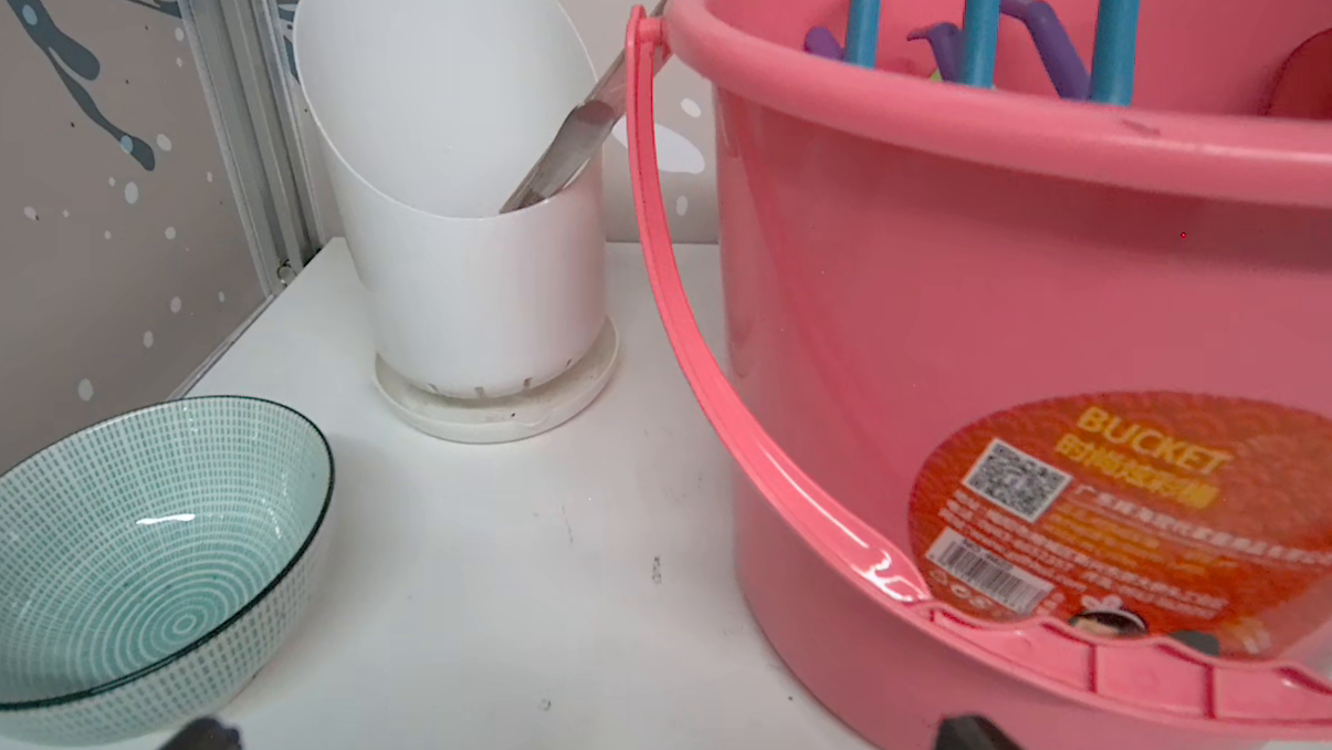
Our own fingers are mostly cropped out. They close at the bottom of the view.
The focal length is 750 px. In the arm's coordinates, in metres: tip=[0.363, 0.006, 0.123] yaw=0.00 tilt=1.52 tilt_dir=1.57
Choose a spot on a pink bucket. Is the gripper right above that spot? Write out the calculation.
Pink bucket: at (1062, 309)
Spot straight below the gripper: below the image
Error right in the image ~ 0.075 m
Error up in the image ~ 0.044 m
Image right, in the arm's axes = (cos(yaw), sin(yaw)) = (cos(0.00), sin(0.00)) = (1.000, 0.000)
Image up, in the arm's axes = (-sin(yaw), cos(yaw)) = (0.000, 1.000)
Move = error right * image right + error up * image up = 0.075 * (1.000, 0.000) + 0.044 * (0.000, 1.000) = (0.075, 0.044) m
Target = tip + move = (0.363, 0.006) + (0.075, 0.044) = (0.438, 0.050) m
Length of the move = sqrt(0.075**2 + 0.044**2) = 0.087 m
Lined up (within 0.02 m)? 0.087 >= 0.02, so no
